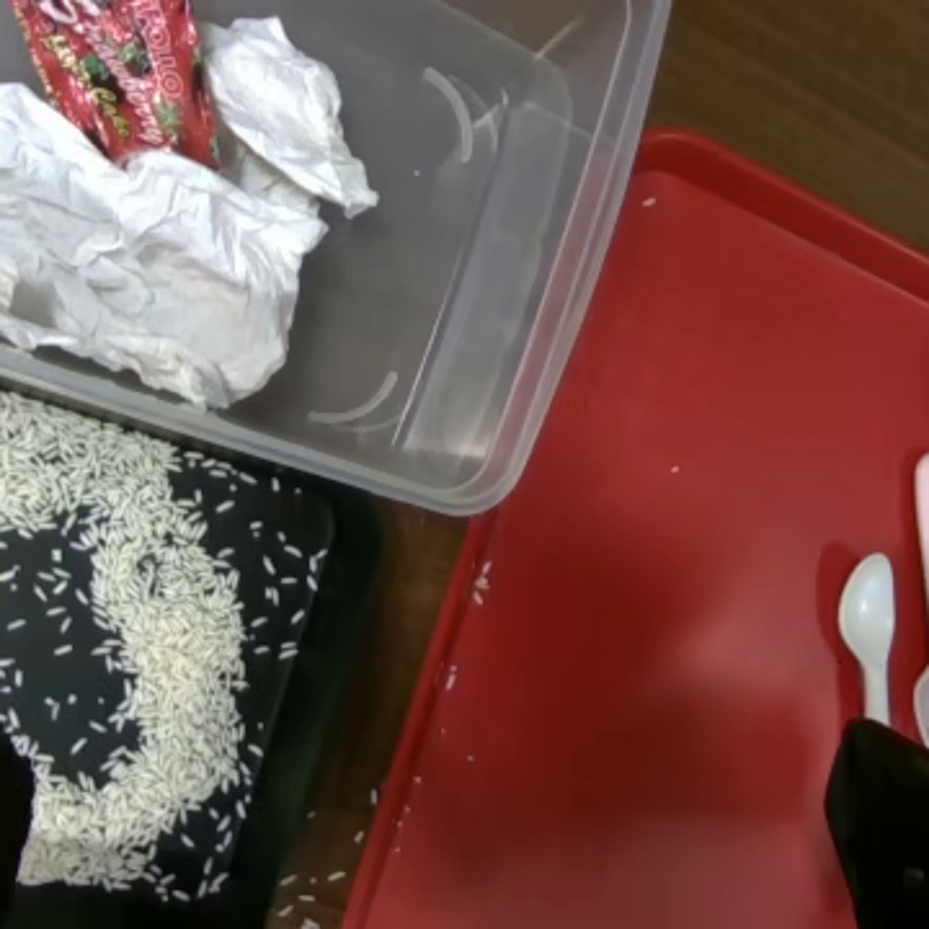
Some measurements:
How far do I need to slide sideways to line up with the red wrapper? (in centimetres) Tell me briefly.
For the red wrapper: 10.2 cm to the left.

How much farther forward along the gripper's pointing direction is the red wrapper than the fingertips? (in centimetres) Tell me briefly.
Around 23.1 cm to go.

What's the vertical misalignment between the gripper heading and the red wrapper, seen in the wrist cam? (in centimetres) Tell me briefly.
Should be 7.6 cm up.

